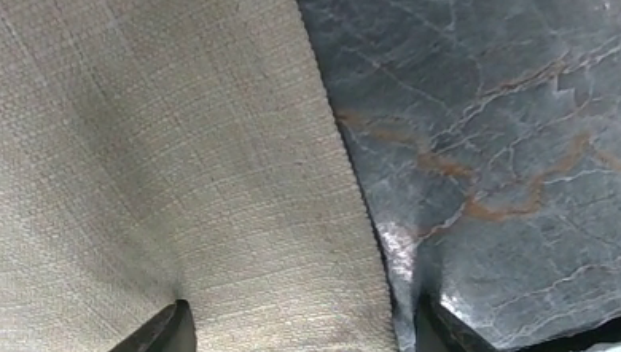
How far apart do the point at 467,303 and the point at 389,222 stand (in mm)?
29

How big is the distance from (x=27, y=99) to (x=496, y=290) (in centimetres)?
9.9

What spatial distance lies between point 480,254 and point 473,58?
0.04 metres

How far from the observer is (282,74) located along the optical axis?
4.58 inches

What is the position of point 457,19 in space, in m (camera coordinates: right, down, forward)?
(0.023, -0.024, 0.110)

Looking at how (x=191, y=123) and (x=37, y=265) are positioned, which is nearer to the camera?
(x=191, y=123)

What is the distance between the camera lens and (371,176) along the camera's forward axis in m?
0.13

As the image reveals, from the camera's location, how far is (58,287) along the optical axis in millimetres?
150

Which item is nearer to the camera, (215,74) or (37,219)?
(215,74)

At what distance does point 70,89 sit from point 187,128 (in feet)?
0.07

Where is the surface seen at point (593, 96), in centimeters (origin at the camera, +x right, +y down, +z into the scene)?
(4.7, -1.3, 11.6)

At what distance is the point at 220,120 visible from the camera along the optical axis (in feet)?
0.40

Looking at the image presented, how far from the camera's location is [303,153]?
125mm

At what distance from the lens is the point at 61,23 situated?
0.11 meters

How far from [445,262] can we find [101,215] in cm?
7.0

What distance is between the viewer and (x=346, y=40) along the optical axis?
11.3cm

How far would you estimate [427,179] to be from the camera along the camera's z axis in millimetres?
128

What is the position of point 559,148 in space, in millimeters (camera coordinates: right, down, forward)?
(44, -5, 122)

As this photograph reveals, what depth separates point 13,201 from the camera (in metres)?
0.14

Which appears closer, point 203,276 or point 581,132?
point 581,132

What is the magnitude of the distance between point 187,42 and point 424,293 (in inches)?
2.81
